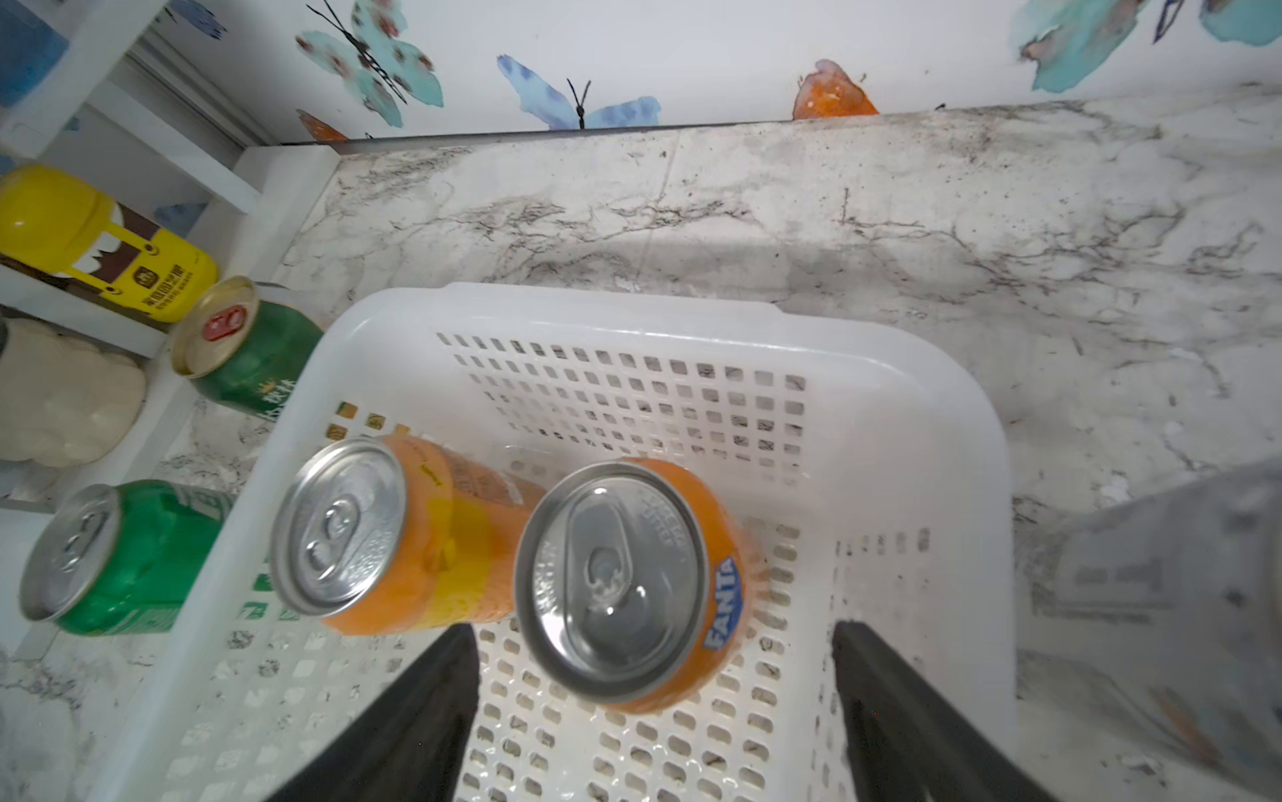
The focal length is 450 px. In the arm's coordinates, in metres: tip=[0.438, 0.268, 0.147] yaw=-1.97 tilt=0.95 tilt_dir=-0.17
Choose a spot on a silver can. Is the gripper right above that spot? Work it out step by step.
Silver can: at (1150, 583)
Going straight down, the gripper lands at: (660, 652)
Offset right in the image ~ 0.096 m
Offset up in the image ~ 0.012 m
Image right, in the arm's axes = (cos(yaw), sin(yaw)) = (cos(-1.97), sin(-1.97)) = (-0.389, -0.921)
Image up, in the arm's axes = (-sin(yaw), cos(yaw)) = (0.921, -0.389)
Move = offset right * image right + offset up * image up = 0.096 * (-0.389, -0.921) + 0.012 * (0.921, -0.389) = (-0.026, -0.093) m
Goal = tip + move = (0.438, 0.268) + (-0.026, -0.093) = (0.412, 0.175) m
Length of the move = sqrt((-0.026)**2 + (-0.093)**2) = 0.097 m
Lined up (within 0.02 m)? 0.097 >= 0.02, so no
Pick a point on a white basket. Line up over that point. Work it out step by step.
White basket: at (838, 430)
Going straight down, the gripper lands at: (660, 652)
Offset right in the image ~ 0.052 m
Offset up in the image ~ 0.063 m
Image right, in the arm's axes = (cos(yaw), sin(yaw)) = (cos(-1.97), sin(-1.97)) = (-0.389, -0.921)
Image up, in the arm's axes = (-sin(yaw), cos(yaw)) = (0.921, -0.389)
Move = offset right * image right + offset up * image up = 0.052 * (-0.389, -0.921) + 0.063 * (0.921, -0.389) = (0.038, -0.072) m
Goal = tip + move = (0.438, 0.268) + (0.038, -0.072) = (0.476, 0.196) m
Length of the move = sqrt(0.038**2 + (-0.072)**2) = 0.081 m
Lined up to begin with (within 0.02 m)? 0.081 >= 0.02, so no
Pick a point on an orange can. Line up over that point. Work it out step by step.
Orange can: at (398, 522)
Going straight down, the gripper lands at: (660, 652)
Offset right in the image ~ -0.082 m
Offset up in the image ~ 0.030 m
Image right, in the arm's axes = (cos(yaw), sin(yaw)) = (cos(-1.97), sin(-1.97)) = (-0.389, -0.921)
Image up, in the arm's axes = (-sin(yaw), cos(yaw)) = (0.921, -0.389)
Move = offset right * image right + offset up * image up = -0.082 * (-0.389, -0.921) + 0.030 * (0.921, -0.389) = (0.060, 0.064) m
Goal = tip + move = (0.438, 0.268) + (0.060, 0.064) = (0.498, 0.332) m
Length of the move = sqrt(0.060**2 + 0.064**2) = 0.088 m
Lined up to begin with (within 0.02 m)? 0.088 >= 0.02, so no
